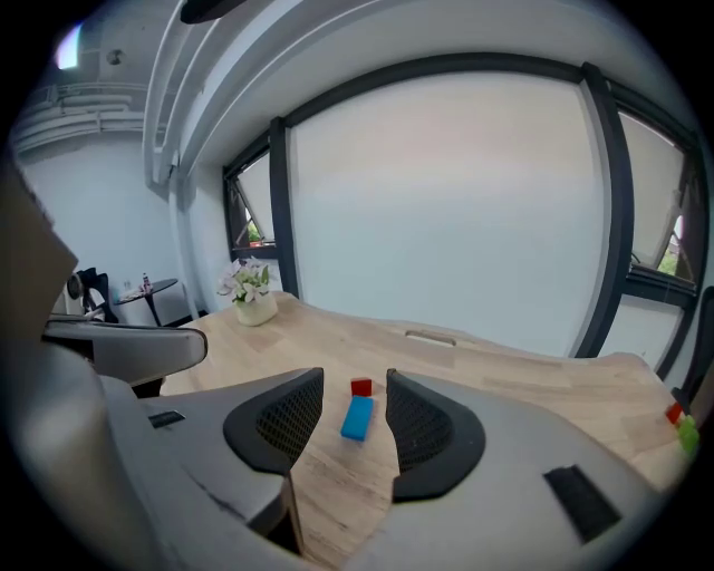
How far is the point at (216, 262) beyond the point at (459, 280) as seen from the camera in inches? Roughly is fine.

27 inches

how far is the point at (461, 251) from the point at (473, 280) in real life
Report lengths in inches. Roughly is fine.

5 inches

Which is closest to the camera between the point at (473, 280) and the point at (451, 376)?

The point at (451, 376)

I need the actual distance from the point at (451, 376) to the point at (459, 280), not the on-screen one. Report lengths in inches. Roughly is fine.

19 inches

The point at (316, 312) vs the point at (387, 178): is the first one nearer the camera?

Yes

